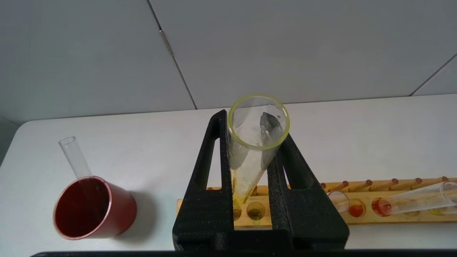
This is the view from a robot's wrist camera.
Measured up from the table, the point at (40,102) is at 7 cm.
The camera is 39 cm above the table.
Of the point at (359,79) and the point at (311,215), the point at (311,215) is higher.
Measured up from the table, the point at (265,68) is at 11 cm.
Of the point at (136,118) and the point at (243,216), the point at (243,216) is higher.
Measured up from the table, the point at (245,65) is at 13 cm.
